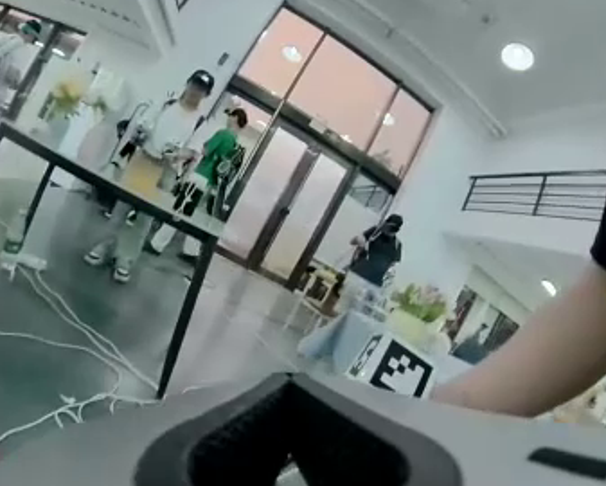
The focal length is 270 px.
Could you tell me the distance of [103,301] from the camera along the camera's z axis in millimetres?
1337

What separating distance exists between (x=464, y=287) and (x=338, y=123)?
4.181 metres

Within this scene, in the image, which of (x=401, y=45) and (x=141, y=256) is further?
(x=401, y=45)

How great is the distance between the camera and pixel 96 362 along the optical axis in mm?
910

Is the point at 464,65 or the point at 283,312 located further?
the point at 464,65

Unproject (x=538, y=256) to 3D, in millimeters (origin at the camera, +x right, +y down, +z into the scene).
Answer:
(3573, 214, 3464)

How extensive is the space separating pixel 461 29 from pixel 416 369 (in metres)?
5.536

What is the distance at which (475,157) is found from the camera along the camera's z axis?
4.983m

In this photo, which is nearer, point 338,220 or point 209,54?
point 209,54

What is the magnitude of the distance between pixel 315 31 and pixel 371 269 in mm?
4310

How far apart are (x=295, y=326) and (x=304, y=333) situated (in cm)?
13.6

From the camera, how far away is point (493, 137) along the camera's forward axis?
4.951m

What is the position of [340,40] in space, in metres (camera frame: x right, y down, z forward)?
(0.733, -3.668, 4.269)

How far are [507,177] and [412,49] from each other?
2.803 m

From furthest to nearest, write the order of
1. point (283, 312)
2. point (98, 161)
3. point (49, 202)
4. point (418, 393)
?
point (283, 312)
point (49, 202)
point (98, 161)
point (418, 393)

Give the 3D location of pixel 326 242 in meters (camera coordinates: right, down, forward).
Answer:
(0.407, -0.015, 4.722)

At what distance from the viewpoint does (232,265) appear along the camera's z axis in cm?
408.0

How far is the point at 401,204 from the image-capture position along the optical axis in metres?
4.671

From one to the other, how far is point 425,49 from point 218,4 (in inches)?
139.99

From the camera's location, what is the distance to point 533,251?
134.25 inches

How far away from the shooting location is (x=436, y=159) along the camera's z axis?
4751 mm

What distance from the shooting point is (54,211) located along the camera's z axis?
1996 millimetres

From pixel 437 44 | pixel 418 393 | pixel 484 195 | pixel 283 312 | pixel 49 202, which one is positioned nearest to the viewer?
pixel 418 393
